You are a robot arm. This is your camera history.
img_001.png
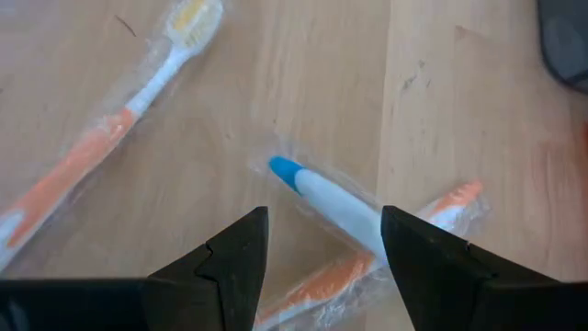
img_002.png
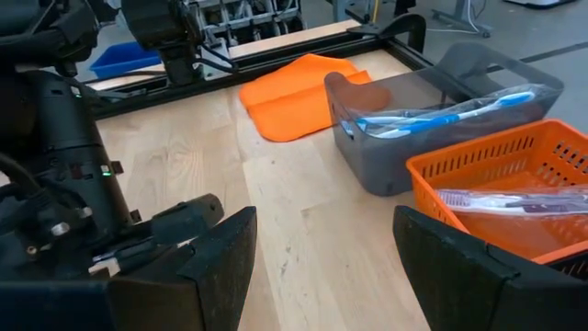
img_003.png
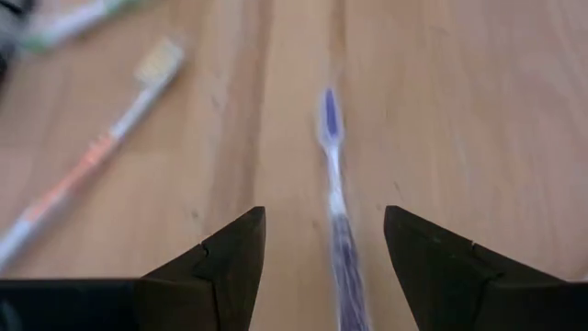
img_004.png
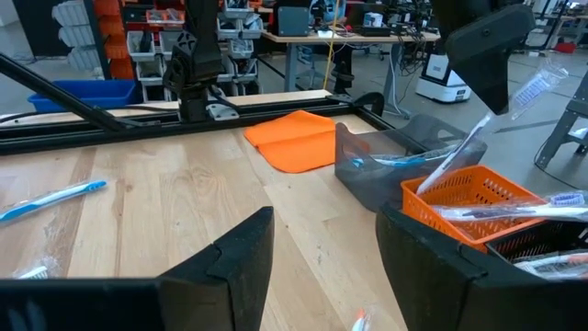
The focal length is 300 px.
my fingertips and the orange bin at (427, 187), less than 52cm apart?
Yes

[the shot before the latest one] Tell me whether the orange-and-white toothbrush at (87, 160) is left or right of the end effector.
Left

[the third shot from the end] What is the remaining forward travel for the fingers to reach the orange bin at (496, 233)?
About 11.8cm

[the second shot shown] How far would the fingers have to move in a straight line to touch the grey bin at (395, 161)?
About 17.5cm

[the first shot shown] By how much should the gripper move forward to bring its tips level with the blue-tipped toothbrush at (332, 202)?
About 1.6cm

